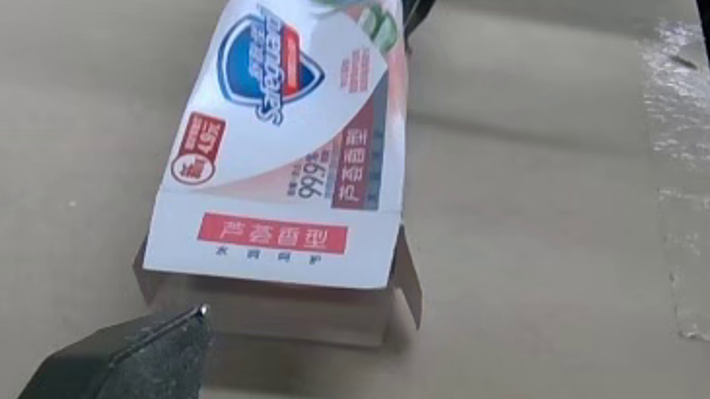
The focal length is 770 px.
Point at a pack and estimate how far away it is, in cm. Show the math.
Location: (288, 125)
Opposite edges: (187, 106), (405, 135)
Span in the image = sqrt((405 - 187)^2 + (135 - 106)^2) = 220 px
True span ≈ 5.7 cm
Distance from the camera = focal length * true span / span in the image = 770 * 5.7 / 220 = 19.9 cm
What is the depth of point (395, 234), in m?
0.176
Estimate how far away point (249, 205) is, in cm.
17.9
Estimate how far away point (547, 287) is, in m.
0.219
